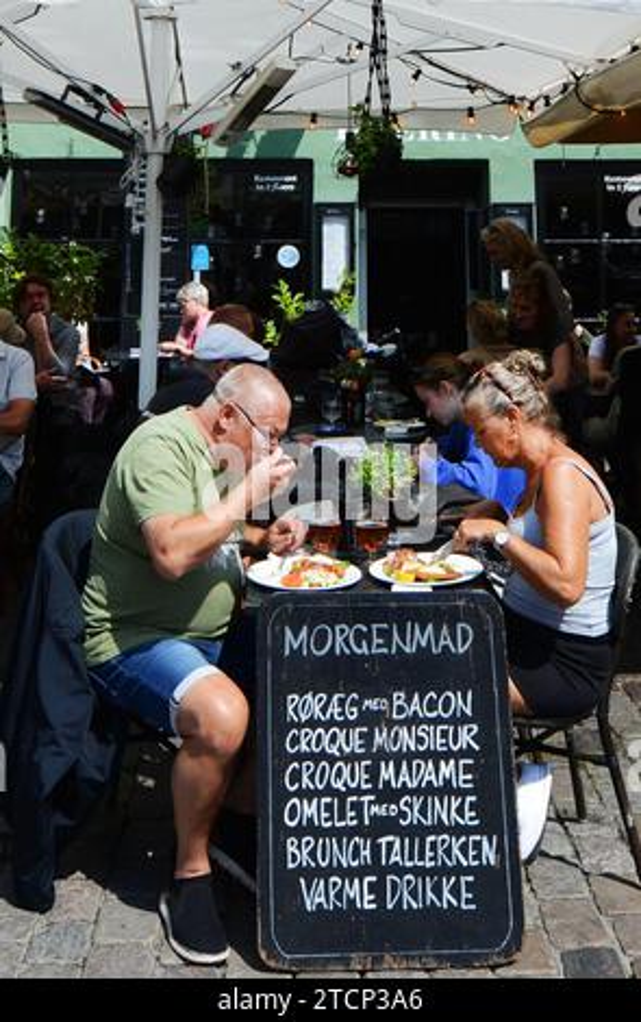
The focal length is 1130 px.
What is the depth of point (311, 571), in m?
3.081
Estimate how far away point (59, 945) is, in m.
2.768
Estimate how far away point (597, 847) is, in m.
3.238
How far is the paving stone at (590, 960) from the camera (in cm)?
267.8
